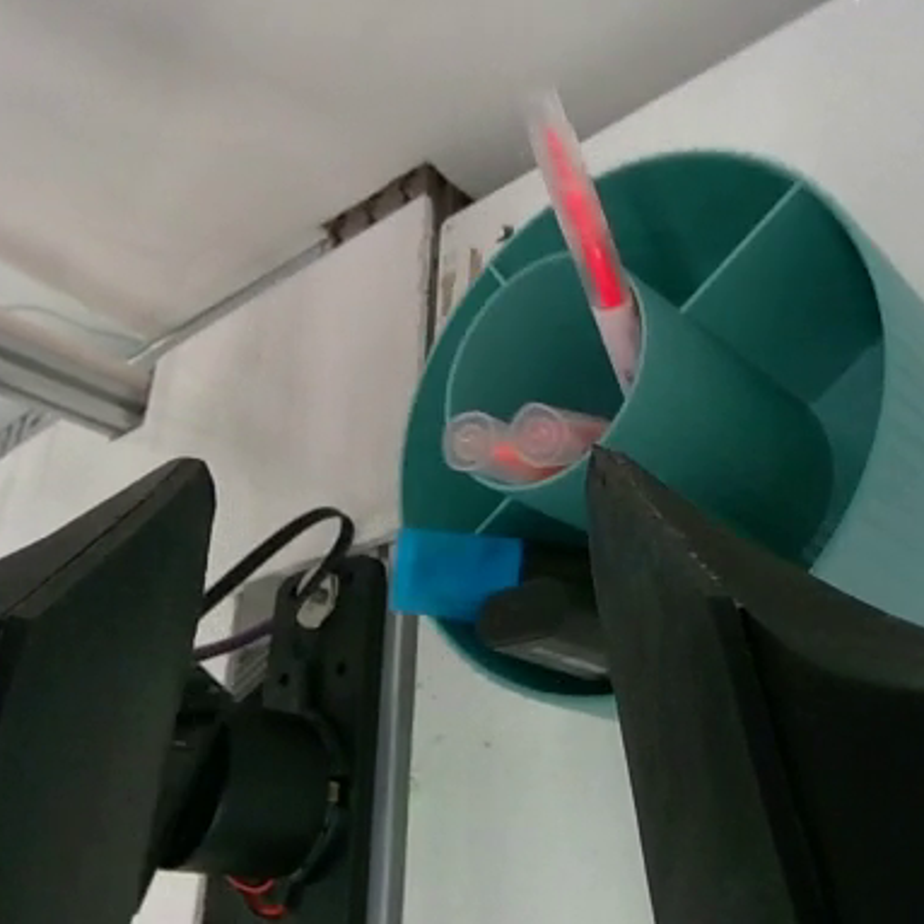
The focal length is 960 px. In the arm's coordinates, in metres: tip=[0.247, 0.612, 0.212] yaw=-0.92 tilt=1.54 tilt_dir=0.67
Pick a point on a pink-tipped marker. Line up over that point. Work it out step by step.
Pink-tipped marker: pixel (558, 153)
Spot straight below the gripper: (868, 726)
Gap right in the image ≈ 0.023 m (measured in the arm's xy plane; from this camera angle, the point appears left of the landing spot)
Gap up in the image ≈ 0.079 m
Image right, in the arm's axes = (cos(yaw), sin(yaw)) = (cos(-0.92), sin(-0.92)) = (0.606, -0.796)
Image up, in the arm's axes = (-sin(yaw), cos(yaw)) = (0.796, 0.606)
Move = gap right × image right + gap up × image up = 0.023 × (0.606, -0.796) + 0.079 × (0.796, 0.606) = (0.077, 0.030) m
Target = tip + move = (0.247, 0.612) + (0.077, 0.030) = (0.324, 0.642) m
Length of the move = √(0.077² + 0.030²) = 0.083 m
Lined up before moving (within 0.02 m)? 0.083 ≥ 0.02, so no
